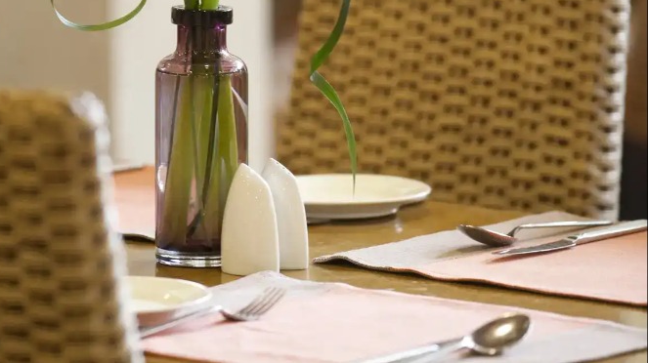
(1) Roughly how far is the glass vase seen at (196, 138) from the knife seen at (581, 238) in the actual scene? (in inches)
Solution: About 13.6 in
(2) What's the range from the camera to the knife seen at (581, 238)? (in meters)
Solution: About 1.873 m
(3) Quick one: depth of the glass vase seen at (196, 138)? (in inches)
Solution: About 69.8 in
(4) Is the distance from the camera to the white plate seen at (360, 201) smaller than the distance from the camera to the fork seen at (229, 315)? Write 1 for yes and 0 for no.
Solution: 0
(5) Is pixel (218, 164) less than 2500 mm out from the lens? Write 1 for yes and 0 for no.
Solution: 1
